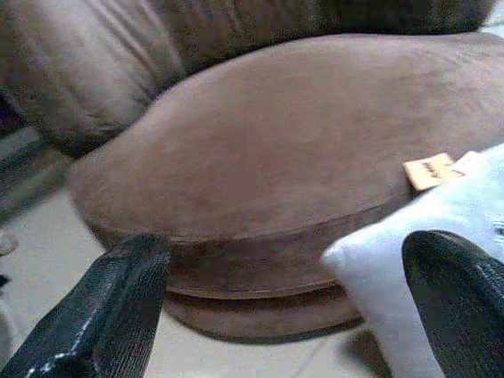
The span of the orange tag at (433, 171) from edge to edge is 50 mm.
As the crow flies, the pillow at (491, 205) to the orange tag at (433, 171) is 69 mm.
